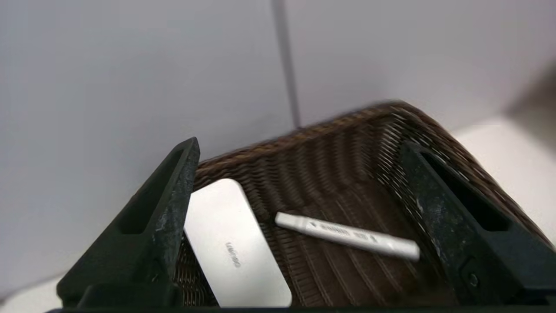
[request] Range to the spot at pixel (395, 44)? No need to be exact.
[reply] Close to 0.24 metres.
[request] Range to the spot at pixel (92, 21)? No need to be exact.
[reply] Close to 0.16 metres.
[request] Range to the white pen seen at (348, 235)? No need to be exact.
[reply] Close to 0.28 metres.
[request] Range to the flat white box seen at (236, 256)? No need to be exact.
[reply] Close to 0.24 metres.
[request] Range to the spot at pixel (199, 222)? No need to be exact.
[reply] Close to 0.24 metres.
[request] Range to the spot at pixel (209, 156)? No need to be exact.
[reply] Close to 0.27 metres.
